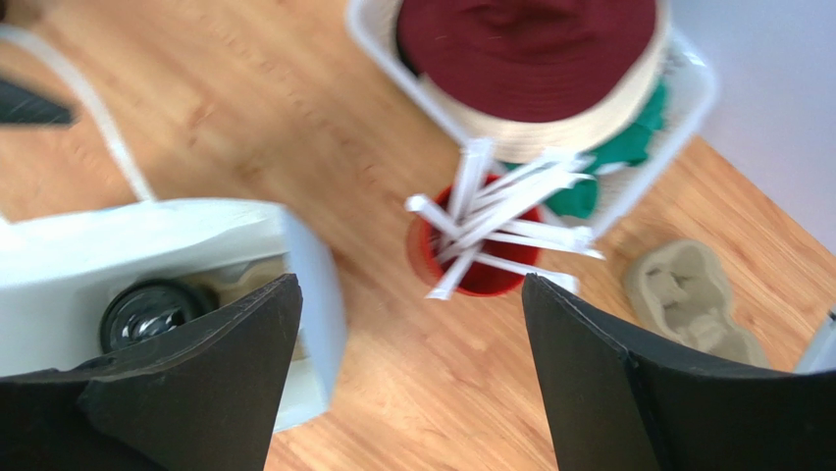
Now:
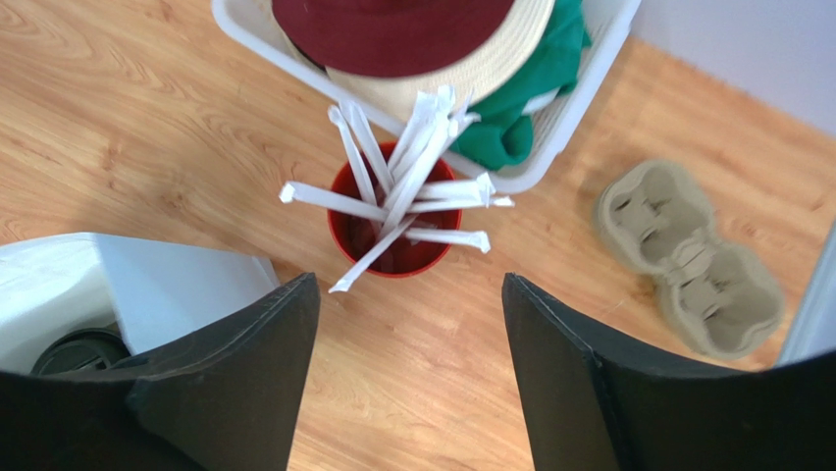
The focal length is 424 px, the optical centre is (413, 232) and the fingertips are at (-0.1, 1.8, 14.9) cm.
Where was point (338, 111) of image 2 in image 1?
[478, 143]
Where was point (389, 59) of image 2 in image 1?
[500, 100]
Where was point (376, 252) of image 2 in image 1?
[458, 268]
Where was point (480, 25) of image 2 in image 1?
[591, 93]
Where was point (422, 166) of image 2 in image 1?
[519, 204]
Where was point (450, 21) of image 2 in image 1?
[568, 83]
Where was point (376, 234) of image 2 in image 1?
[441, 248]
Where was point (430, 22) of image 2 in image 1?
[550, 79]
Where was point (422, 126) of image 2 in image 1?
[536, 171]
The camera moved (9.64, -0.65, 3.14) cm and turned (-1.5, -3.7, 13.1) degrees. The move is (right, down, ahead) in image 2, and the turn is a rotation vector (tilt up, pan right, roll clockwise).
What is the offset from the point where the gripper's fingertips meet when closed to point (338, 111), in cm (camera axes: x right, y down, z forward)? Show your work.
In image 1: (478, 143)
Lens distortion: small
Without the rotation = (478, 143) rotated by (1.5, 3.7, -13.1) degrees = (483, 115)
Shift in x = 483 - 338 = 145 px
Pixels from centre = 483 - 413 = 70 px
Depth = (focal length * move right - pixels from centre * move ahead) / shift = (424 * 9.64 - 70 * 3.14) / 145 = (4087.36 - 219.8) / 145 = 3867.56 / 145 = 26.7 cm
Right of the camera = (x - centre x) * depth / focal length = (338 - 413) * 26.7 / 424 = -4.7 cm
Down from the camera = (y - centre y) * depth / focal length = (111 - 232) * 26.7 / 424 = -7.6 cm
From the fingertips = (right, down, depth) - fingertips = (-4.7, -7.6, 26.7) - (-0.1, 1.8, 14.9) = (-4.6, -9.4, 11.8) cm
Between the fingers? no
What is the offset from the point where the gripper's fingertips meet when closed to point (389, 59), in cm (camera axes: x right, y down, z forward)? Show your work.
In image 1: (500, 100)
Lens distortion: small
Without the rotation = (500, 100) rotated by (1.5, 3.7, -13.1) degrees = (495, 66)
Shift in x = 495 - 389 = 106 px
Pixels from centre = 495 - 413 = 82 px
Depth = (focal length * move right - pixels from centre * move ahead) / shift = (424 * 9.64 - 82 * 3.14) / 106 = (4087.36 - 257.48) / 106 = 3829.88 / 106 = 36.1 cm
Right of the camera = (x - centre x) * depth / focal length = (389 - 413) * 36.1 / 424 = -2.0 cm
Down from the camera = (y - centre y) * depth / focal length = (59 - 232) * 36.1 / 424 = -14.7 cm
From the fingertips = (right, down, depth) - fingertips = (-2.0, -14.7, 36.1) - (-0.1, 1.8, 14.9) = (-1.9, -16.5, 21.2) cm
Between the fingers? no
